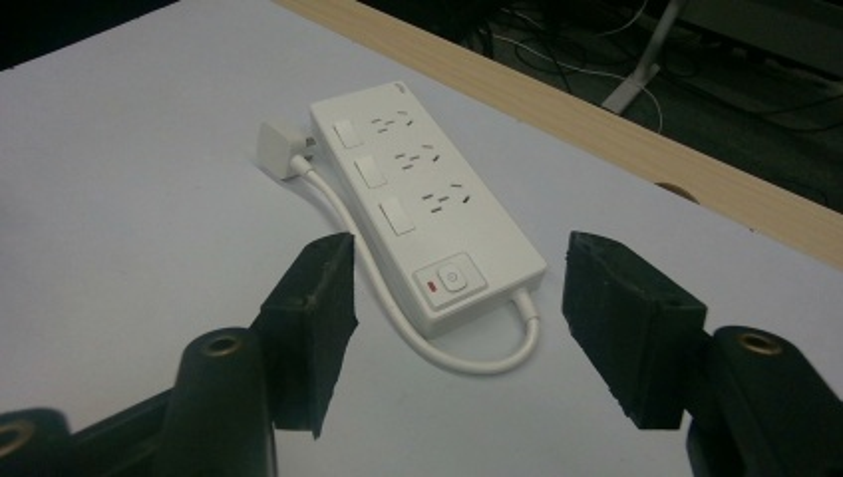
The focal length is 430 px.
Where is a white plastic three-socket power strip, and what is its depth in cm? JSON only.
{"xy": [454, 253], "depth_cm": 26.9}
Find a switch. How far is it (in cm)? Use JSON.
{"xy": [342, 128], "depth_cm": 33.3}
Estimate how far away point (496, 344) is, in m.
0.260
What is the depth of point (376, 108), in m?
0.350
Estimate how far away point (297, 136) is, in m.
0.318
